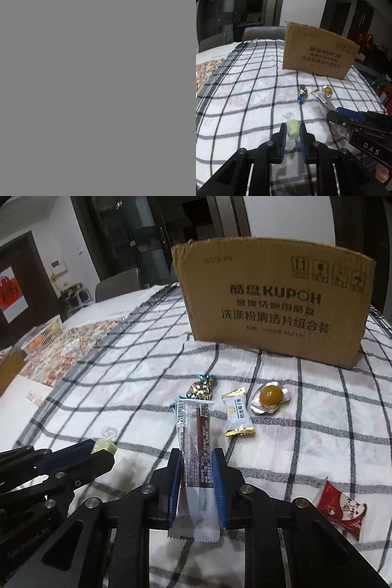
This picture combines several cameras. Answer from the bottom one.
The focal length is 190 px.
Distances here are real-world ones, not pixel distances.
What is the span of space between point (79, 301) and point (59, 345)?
63.72 inches

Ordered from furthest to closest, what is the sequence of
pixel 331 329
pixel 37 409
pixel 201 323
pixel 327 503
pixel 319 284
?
pixel 37 409 > pixel 201 323 > pixel 331 329 > pixel 319 284 > pixel 327 503

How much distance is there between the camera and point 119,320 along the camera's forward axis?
1.537ft

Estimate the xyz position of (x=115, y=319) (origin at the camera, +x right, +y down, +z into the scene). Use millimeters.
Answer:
(-241, -222, 495)

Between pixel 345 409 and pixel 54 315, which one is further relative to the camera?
pixel 54 315

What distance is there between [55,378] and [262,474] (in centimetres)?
45.4

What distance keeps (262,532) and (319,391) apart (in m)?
0.178

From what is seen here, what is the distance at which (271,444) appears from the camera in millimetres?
149

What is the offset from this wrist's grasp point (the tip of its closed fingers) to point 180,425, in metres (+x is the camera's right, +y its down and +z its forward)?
(-0.012, -0.021, 0.001)

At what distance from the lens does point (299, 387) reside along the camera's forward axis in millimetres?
184

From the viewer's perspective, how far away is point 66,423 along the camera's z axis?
0.747 feet

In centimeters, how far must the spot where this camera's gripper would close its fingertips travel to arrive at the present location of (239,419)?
5.6

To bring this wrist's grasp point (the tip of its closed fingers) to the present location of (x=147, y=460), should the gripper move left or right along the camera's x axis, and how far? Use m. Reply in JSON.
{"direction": "left", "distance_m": 0.048}

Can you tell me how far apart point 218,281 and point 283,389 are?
0.141 meters

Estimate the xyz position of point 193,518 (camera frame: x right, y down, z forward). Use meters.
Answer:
(-0.001, 0.073, 0.090)

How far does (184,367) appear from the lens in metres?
0.247

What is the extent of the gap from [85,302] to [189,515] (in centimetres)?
234.7

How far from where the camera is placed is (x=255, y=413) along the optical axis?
17.3 centimetres

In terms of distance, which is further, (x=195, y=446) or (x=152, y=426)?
(x=152, y=426)

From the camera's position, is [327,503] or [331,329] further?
[331,329]

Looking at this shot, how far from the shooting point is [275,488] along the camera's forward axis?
12.2cm

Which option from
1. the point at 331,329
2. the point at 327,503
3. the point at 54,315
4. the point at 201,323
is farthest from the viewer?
the point at 54,315

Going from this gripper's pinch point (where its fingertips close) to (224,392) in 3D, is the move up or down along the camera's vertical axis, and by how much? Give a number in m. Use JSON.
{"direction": "up", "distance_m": 0.044}

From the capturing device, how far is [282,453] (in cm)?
14.1

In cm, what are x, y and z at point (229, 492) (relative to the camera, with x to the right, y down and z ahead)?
(1.5, 4.5, 7.4)

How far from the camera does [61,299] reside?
5.122 feet

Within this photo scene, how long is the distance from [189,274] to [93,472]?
0.728 feet
